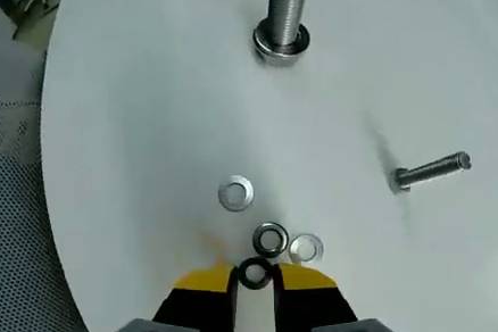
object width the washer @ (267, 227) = 2.0 centimeters
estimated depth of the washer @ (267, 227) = 12.9 centimeters
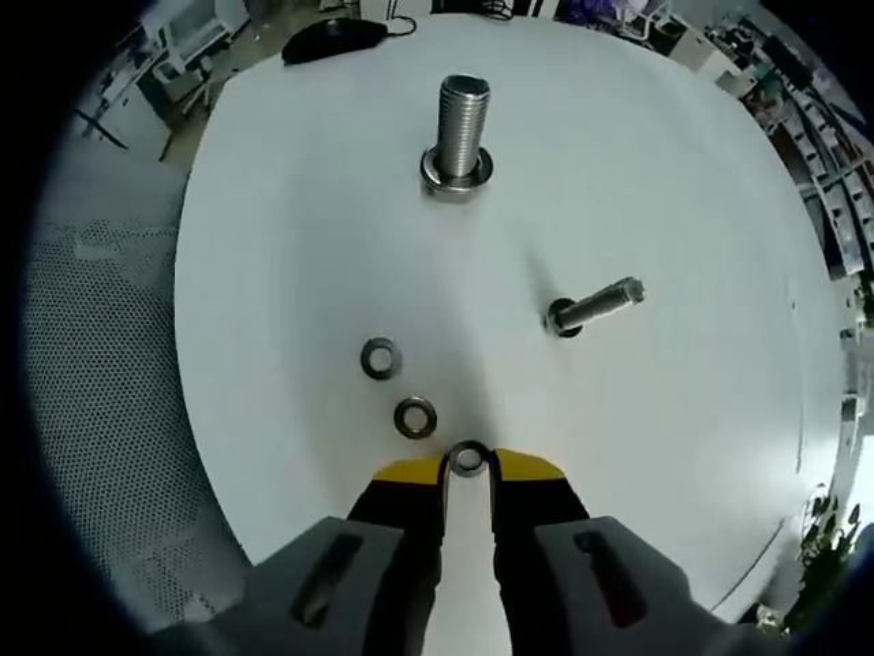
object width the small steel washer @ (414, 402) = 1.9 centimeters
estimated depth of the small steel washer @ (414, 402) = 12.6 centimeters
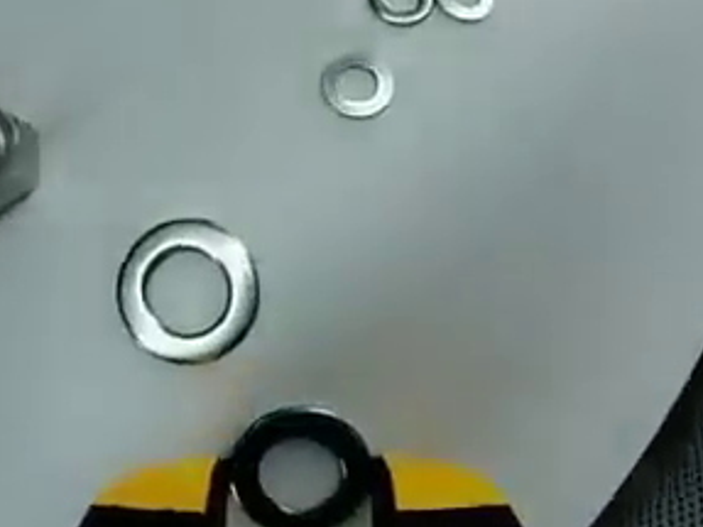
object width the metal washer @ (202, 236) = 3.7 centimeters
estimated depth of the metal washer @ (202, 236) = 13.1 centimeters
